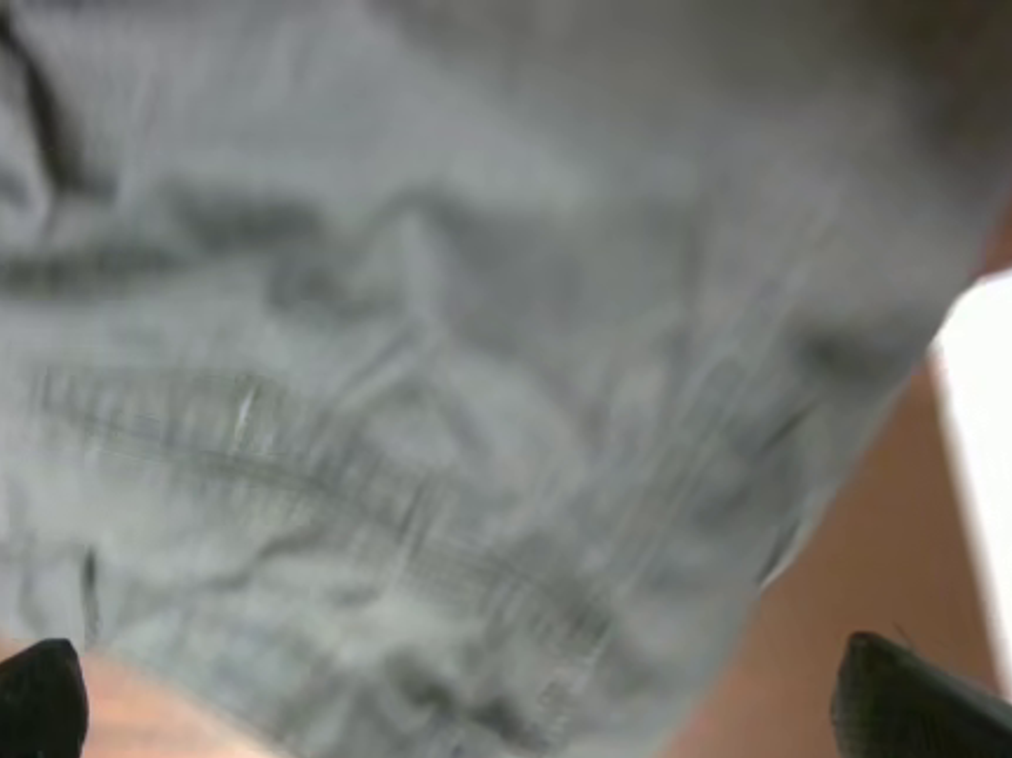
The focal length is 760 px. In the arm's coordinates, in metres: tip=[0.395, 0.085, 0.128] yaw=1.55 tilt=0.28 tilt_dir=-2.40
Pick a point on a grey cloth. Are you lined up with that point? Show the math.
Grey cloth: at (315, 341)
Going straight down, the gripper lands at: (547, 437)
Offset right in the picture ≈ -0.072 m
Offset up in the picture ≈ 0.026 m
Picture right, in the arm's axes = (cos(yaw), sin(yaw)) = (cos(1.55), sin(1.55)) = (0.021, 1.000)
Picture up, in the arm's axes = (-sin(yaw), cos(yaw)) = (-1.000, 0.021)
Move = offset right × picture right + offset up × picture up = -0.072 × (0.021, 1.000) + 0.026 × (-1.000, 0.021) = (-0.028, -0.071) m
Goal = tip + move = (0.395, 0.085) + (-0.028, -0.071) = (0.367, 0.014) m
Length of the move = √((-0.028)² + (-0.071)²) = 0.076 m
Lined up (within 0.02 m)? 0.076 ≥ 0.02, so no
